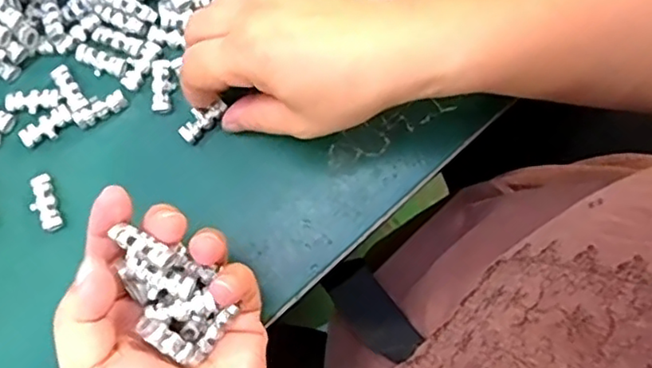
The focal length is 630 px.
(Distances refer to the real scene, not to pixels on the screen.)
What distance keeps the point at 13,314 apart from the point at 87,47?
152mm

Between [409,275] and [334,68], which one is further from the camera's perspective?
[409,275]

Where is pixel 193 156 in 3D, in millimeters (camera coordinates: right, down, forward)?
(-73, -16, 342)

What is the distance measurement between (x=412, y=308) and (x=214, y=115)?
15.4cm

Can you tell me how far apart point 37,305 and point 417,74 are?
228 millimetres

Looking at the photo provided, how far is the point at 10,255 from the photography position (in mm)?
332

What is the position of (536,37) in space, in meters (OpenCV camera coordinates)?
(0.094, -0.066, 0.285)

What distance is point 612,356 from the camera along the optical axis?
0.203 m

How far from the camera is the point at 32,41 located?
344 mm

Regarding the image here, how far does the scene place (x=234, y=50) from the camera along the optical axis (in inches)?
11.00

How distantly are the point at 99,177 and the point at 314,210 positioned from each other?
12.0 cm

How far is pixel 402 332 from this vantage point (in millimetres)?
342

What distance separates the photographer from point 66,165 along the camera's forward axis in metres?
0.342

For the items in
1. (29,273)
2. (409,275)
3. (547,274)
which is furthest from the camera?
(409,275)

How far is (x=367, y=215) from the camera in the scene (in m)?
0.339

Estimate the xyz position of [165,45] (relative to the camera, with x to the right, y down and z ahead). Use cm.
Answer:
(-9.2, -7.9, 35.4)

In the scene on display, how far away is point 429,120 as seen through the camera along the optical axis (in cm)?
35.0

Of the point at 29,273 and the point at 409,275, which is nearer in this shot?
the point at 29,273

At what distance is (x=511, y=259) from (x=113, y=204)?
0.558 feet

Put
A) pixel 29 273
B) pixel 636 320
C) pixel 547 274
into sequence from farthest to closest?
pixel 29 273 → pixel 547 274 → pixel 636 320

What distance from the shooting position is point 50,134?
1.119 feet

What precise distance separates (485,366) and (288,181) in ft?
0.505

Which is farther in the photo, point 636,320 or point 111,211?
point 111,211
